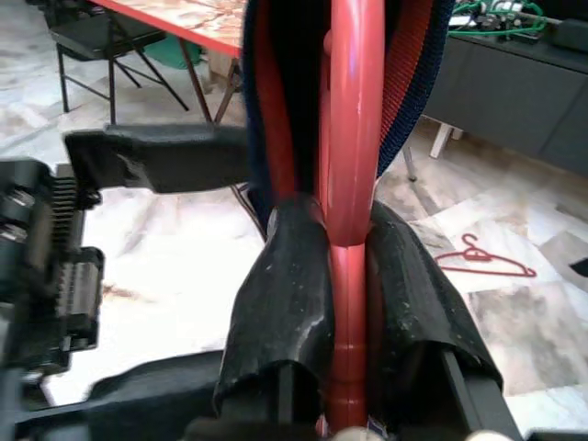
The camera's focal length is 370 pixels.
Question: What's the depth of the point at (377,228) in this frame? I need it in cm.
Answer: 7.5 cm

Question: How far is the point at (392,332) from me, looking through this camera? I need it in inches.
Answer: 2.3 in

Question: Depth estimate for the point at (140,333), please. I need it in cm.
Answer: 99.5 cm

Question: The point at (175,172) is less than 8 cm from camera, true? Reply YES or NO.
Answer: NO

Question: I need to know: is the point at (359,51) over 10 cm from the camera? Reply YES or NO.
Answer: NO

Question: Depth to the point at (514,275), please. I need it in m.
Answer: 1.225 m

